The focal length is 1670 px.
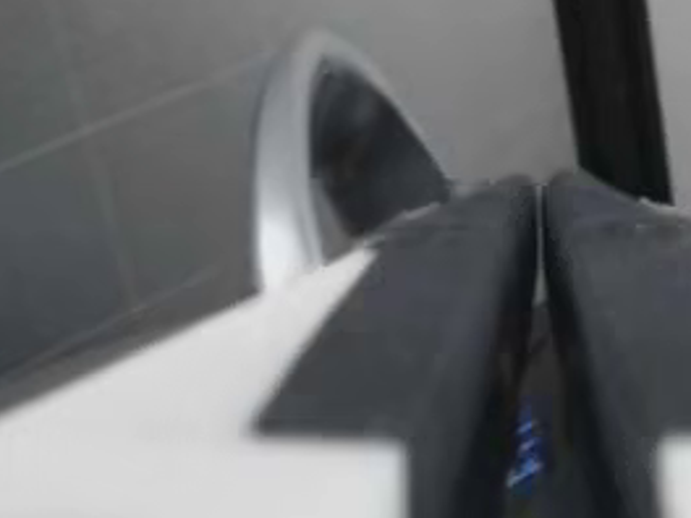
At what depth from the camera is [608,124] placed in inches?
18.21

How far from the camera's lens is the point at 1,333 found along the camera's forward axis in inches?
15.06

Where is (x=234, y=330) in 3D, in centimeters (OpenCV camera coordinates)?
(-0.5, 0.4, 8.5)

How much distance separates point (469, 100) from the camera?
44.4cm

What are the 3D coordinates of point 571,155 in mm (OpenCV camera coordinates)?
(64, -29, 473)

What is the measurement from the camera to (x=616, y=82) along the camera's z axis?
456 millimetres

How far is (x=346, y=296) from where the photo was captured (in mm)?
91

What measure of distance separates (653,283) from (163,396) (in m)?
0.03

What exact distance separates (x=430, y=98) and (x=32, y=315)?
118mm

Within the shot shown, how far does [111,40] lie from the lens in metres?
0.37

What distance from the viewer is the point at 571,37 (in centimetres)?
45.2

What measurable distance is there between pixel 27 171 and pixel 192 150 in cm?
4.1

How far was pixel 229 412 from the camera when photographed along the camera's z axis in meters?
0.07

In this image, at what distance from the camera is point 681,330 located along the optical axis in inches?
3.25

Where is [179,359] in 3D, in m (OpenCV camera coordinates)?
(-0.008, 0.005, 0.081)
